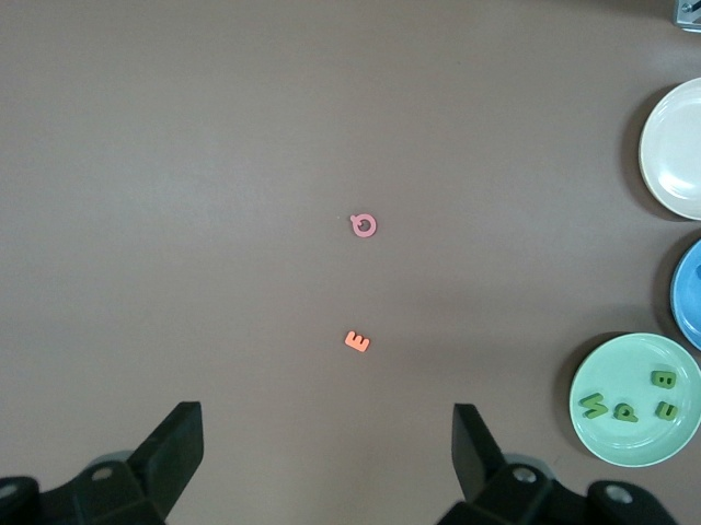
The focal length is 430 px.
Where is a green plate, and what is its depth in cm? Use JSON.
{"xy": [617, 371], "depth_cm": 62.5}
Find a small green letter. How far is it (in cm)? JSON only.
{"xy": [665, 380], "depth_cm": 62.1}
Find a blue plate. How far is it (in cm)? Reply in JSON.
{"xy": [685, 300], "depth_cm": 61.4}
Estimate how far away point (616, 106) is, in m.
0.61
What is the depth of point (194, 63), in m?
0.59
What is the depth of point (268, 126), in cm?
59.5
